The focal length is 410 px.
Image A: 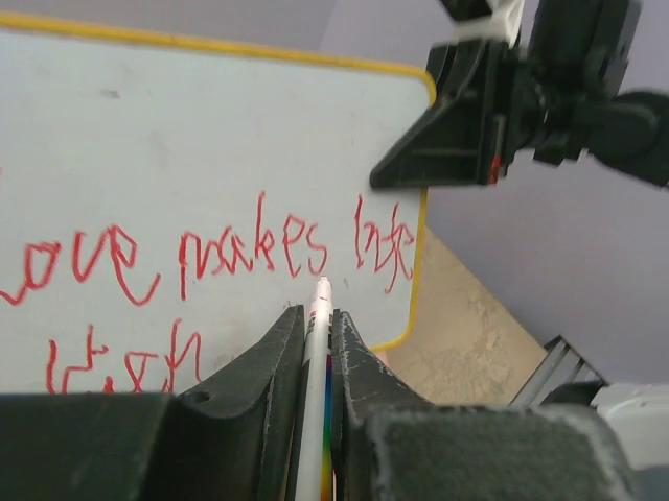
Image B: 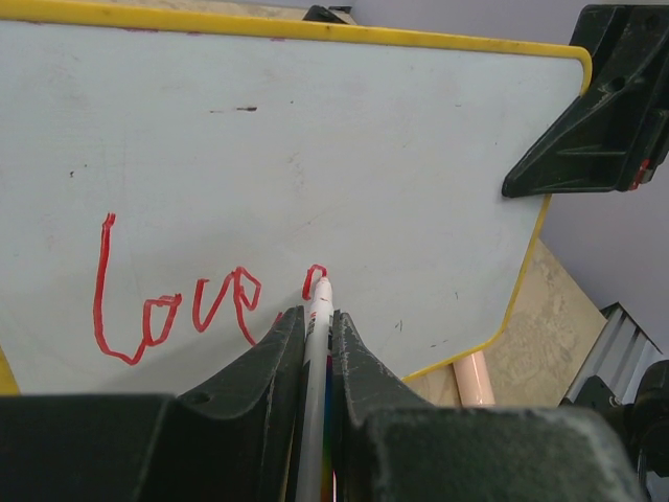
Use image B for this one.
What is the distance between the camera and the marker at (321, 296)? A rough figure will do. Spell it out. sixteen centimetres
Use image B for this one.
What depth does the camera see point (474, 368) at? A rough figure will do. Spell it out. forty centimetres
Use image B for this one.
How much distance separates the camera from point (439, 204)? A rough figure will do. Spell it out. twenty-two centimetres
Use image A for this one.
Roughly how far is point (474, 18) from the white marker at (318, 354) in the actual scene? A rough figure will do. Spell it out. twenty-nine centimetres
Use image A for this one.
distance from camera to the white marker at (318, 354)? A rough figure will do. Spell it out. twelve centimetres
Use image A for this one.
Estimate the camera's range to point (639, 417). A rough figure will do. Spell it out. thirty-three centimetres
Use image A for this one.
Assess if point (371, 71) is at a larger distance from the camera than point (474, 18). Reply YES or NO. NO
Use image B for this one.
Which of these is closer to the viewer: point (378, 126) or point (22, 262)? point (22, 262)
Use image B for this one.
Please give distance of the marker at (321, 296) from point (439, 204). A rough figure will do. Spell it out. nine centimetres
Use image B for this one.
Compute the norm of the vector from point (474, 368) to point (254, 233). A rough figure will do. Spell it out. thirty-one centimetres
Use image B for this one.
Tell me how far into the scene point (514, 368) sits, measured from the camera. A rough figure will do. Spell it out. forty-seven centimetres
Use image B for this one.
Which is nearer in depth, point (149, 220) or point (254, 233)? point (149, 220)
